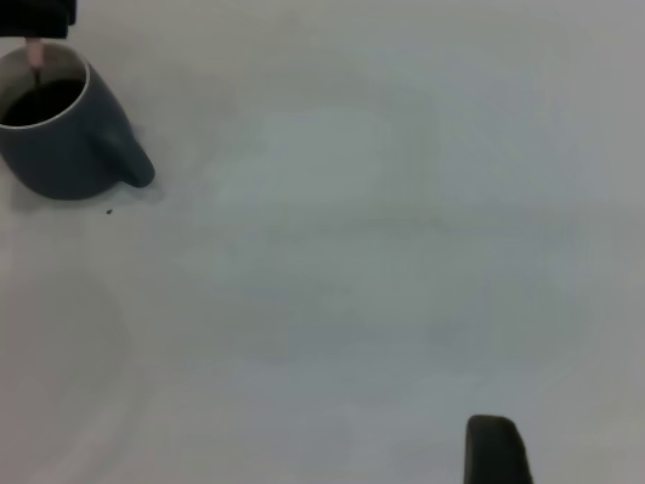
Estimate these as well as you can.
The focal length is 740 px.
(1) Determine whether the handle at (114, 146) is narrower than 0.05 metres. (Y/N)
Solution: Y
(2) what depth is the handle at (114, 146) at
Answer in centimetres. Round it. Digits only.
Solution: 48
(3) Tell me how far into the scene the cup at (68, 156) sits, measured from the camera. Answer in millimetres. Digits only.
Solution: 476
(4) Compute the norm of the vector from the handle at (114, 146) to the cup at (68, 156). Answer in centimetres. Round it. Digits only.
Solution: 3
